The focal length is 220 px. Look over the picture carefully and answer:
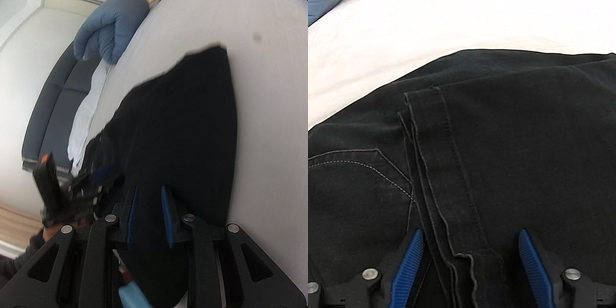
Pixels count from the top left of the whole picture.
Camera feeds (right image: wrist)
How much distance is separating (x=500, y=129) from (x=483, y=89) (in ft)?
0.12

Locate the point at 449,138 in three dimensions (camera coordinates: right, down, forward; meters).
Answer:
(-0.008, -0.011, 0.147)

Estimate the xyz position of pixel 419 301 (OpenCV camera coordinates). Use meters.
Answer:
(-0.027, 0.088, 0.104)

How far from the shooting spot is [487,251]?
0.11m

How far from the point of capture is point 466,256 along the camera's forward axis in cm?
10.8

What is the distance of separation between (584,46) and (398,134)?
269 millimetres

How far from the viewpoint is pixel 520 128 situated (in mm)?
147

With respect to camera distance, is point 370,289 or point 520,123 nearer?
point 370,289

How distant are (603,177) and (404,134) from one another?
5.93 inches

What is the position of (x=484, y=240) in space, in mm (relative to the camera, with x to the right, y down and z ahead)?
(13, 49, 113)

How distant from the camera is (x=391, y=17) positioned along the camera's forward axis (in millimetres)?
352

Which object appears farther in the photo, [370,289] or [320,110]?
[320,110]

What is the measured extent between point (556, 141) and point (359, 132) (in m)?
0.15

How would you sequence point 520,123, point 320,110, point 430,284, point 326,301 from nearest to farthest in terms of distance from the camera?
point 326,301 < point 430,284 < point 520,123 < point 320,110

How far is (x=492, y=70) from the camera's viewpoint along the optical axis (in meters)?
0.17

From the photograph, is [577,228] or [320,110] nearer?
[577,228]

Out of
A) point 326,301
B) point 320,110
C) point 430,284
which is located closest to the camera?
point 326,301

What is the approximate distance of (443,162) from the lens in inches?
5.52

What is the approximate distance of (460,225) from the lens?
0.389 ft

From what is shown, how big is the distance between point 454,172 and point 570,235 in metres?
0.09

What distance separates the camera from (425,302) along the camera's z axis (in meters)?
0.10

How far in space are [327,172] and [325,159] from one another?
0.01 m

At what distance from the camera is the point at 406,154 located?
148 millimetres
